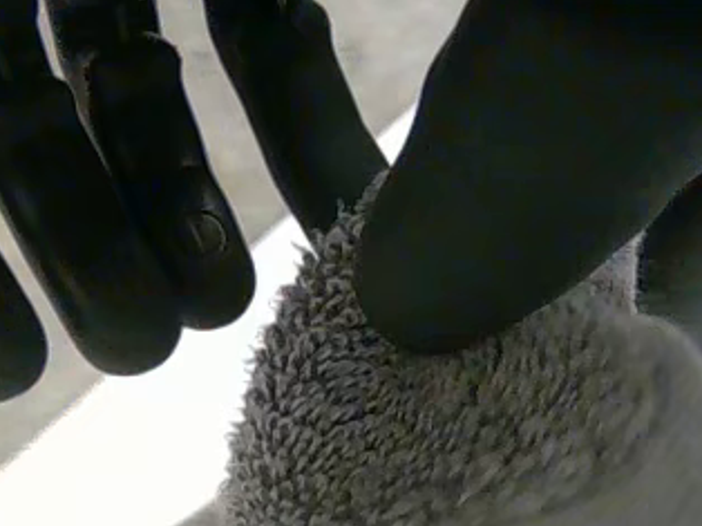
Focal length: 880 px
the point at 226,137 or the point at 108,408 nearer to camera
=> point at 108,408
How far apart are the point at 253,189 and the point at 289,220 in real space, point to point in metres?
=> 0.042
From where this photo was taken, how far away is the point at 289,220 in metres?
=> 0.779
Measure the straight-line distance from the point at 291,222 to the point at 211,133. In metres, please.
=> 0.102
distance from camera to the point at 291,222 in metres?
=> 0.768
is the camera less than 0.4 meters away from the point at 439,19
=> No
Camera-to-point at 253,189 range in metres?
=> 0.778
